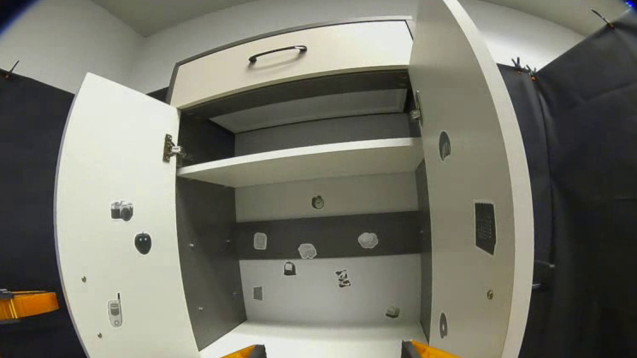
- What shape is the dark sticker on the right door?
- The big dark sticker on the right door is roughly rectangular.
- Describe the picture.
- A white and grey cabinet stands with both doors open, showing a shelf and small picture stickers inside, with black curtains on either side and orange gripper parts at the bottom.
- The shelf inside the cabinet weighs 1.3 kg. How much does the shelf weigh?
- The shelf weighs 1.3 kg.
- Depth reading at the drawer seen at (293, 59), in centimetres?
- About 48.8 cm
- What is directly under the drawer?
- An open compartment with a white shelf is under the drawer.
